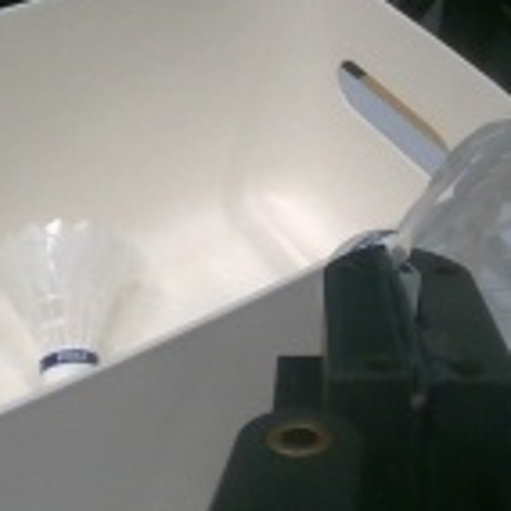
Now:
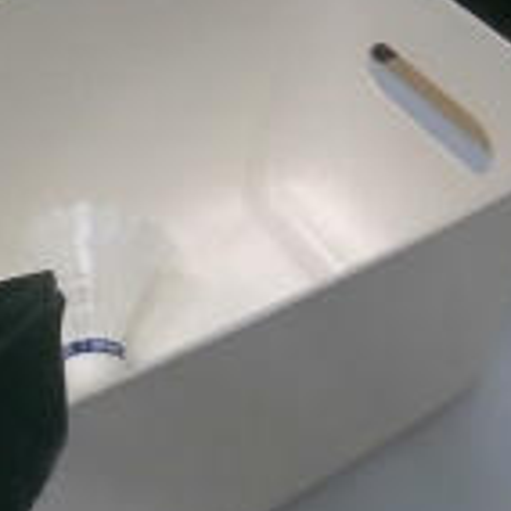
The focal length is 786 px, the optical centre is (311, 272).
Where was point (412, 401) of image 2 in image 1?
hidden
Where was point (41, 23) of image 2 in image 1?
[26, 46]
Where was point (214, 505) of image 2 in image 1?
[191, 496]
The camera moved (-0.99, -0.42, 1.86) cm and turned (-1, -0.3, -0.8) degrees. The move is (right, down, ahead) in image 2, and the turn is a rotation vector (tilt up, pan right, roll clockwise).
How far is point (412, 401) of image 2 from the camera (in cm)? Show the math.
Same point in image 1: hidden, so can't triangulate
Estimated depth: about 31.0 cm
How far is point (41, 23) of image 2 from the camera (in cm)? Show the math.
Same point in image 1: (26, 46)
Lens distortion: small
Corrected for the turn = (26, 46) rotated by (1, 0.3, 0.8) degrees = (32, 28)
Parallax in x = 32 - 41 = -9 px, too small to triangulate
Estimated depth: about 30.9 cm
